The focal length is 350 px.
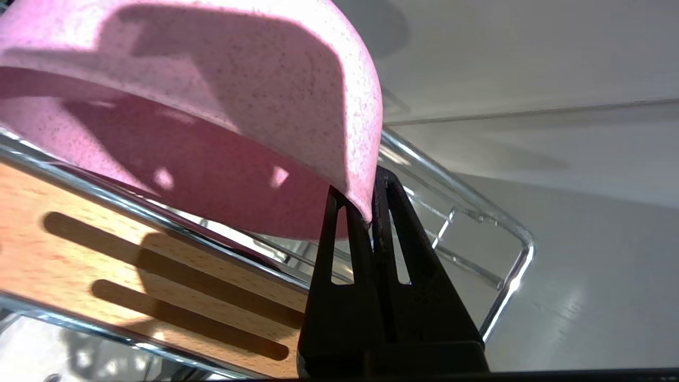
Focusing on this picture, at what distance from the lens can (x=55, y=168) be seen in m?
0.11

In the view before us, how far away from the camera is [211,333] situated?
5.55 inches

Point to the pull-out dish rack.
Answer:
[509, 286]

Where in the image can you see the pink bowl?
(212, 106)

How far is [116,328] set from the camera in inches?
5.10

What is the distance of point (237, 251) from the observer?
0.443ft

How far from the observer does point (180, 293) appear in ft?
0.44
